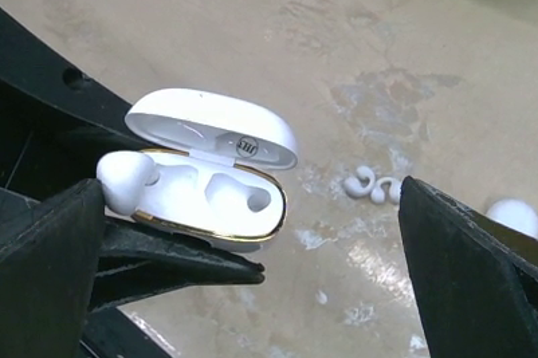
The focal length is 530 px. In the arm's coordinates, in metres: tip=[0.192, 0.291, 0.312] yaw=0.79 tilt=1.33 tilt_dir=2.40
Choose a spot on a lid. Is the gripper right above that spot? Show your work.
Lid: at (230, 129)
Going straight down, the gripper lands at: (257, 202)
Error right in the image ≈ -0.005 m
Error up in the image ≈ 0.016 m
Image right, in the arm's axes = (cos(yaw), sin(yaw)) = (cos(0.79), sin(0.79)) = (0.704, 0.710)
Image up, in the arm's axes = (-sin(yaw), cos(yaw)) = (-0.710, 0.704)
Move = error right · image right + error up · image up = -0.005 · (0.704, 0.710) + 0.016 · (-0.710, 0.704) = (-0.015, 0.008) m
Goal = tip + move = (0.192, 0.291) + (-0.015, 0.008) = (0.177, 0.299) m
Distance to move = √((-0.015)² + 0.008²) = 0.017 m
Lined up (within 0.02 m)? 0.017 < 0.02, so yes
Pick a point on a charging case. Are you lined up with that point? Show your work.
Charging case: at (212, 193)
Going straight down, the gripper lands at: (257, 202)
Error right in the image ≈ -0.013 m
Error up in the image ≈ 0.003 m
Image right, in the arm's axes = (cos(yaw), sin(yaw)) = (cos(0.79), sin(0.79)) = (0.704, 0.710)
Image up, in the arm's axes = (-sin(yaw), cos(yaw)) = (-0.710, 0.704)
Move = error right · image right + error up · image up = -0.013 · (0.704, 0.710) + 0.003 · (-0.710, 0.704) = (-0.011, -0.007) m
Goal = tip + move = (0.192, 0.291) + (-0.011, -0.007) = (0.181, 0.284) m
Distance to move = √((-0.011)² + (-0.007)²) = 0.013 m
Lined up (within 0.02 m)? 0.013 < 0.02, so yes
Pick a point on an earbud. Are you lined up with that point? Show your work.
Earbud: at (126, 172)
Going straight down, the gripper lands at: (257, 202)
Error right in the image ≈ -0.035 m
Error up in the image ≈ 0.006 m
Image right, in the arm's axes = (cos(yaw), sin(yaw)) = (cos(0.79), sin(0.79)) = (0.704, 0.710)
Image up, in the arm's axes = (-sin(yaw), cos(yaw)) = (-0.710, 0.704)
Move = error right · image right + error up · image up = -0.035 · (0.704, 0.710) + 0.006 · (-0.710, 0.704) = (-0.029, -0.021) m
Goal = tip + move = (0.192, 0.291) + (-0.029, -0.021) = (0.163, 0.270) m
Distance to move = √((-0.029)² + (-0.021)²) = 0.036 m
Lined up (within 0.02 m)? 0.036 ≥ 0.02, so no
